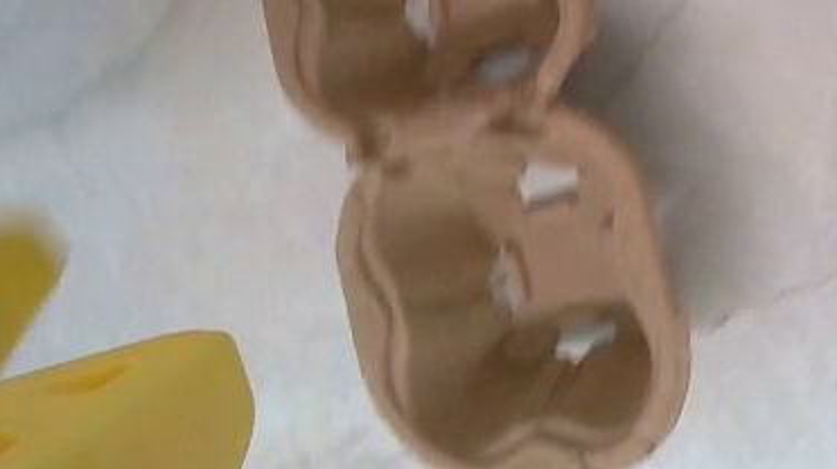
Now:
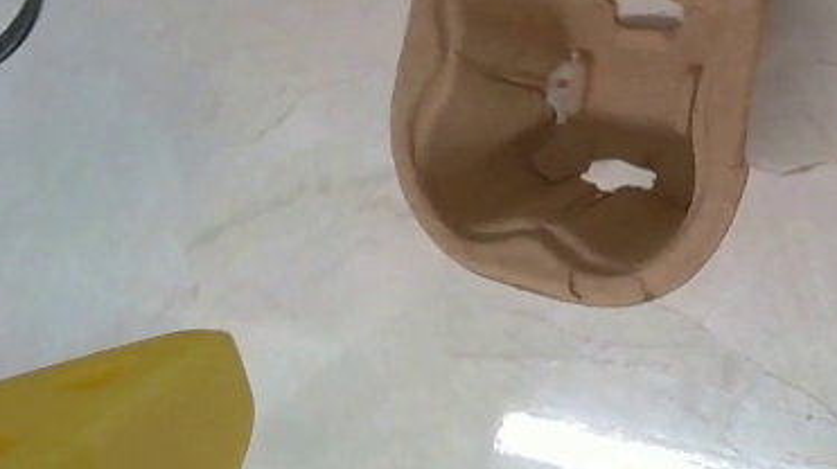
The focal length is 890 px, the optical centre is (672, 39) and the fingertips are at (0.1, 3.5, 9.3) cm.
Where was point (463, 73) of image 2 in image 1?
[413, 319]
